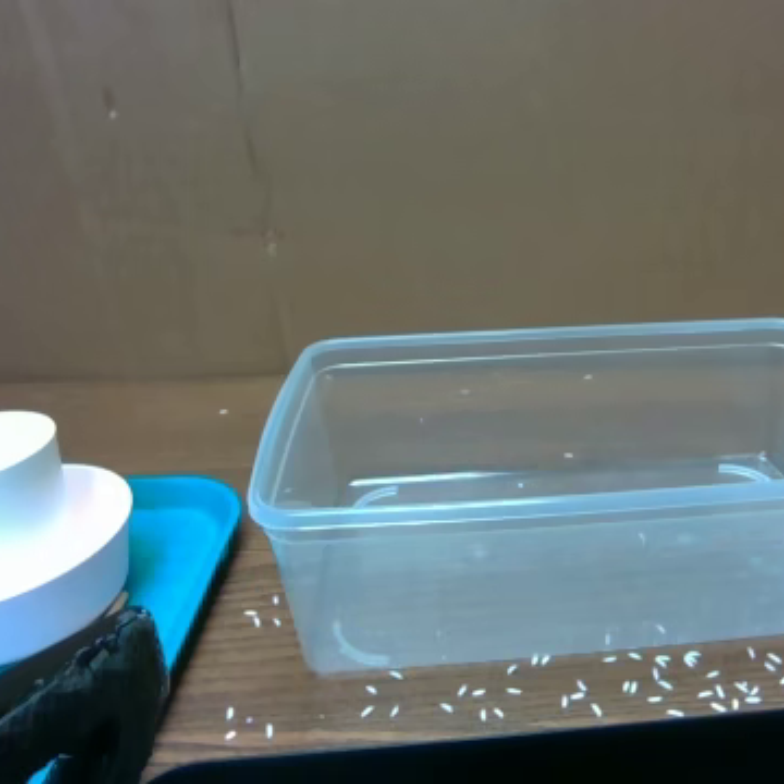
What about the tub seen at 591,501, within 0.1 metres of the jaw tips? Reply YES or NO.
NO
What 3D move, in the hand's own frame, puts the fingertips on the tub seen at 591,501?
right by 0.037 metres, down by 0.089 metres, forward by 0.169 metres
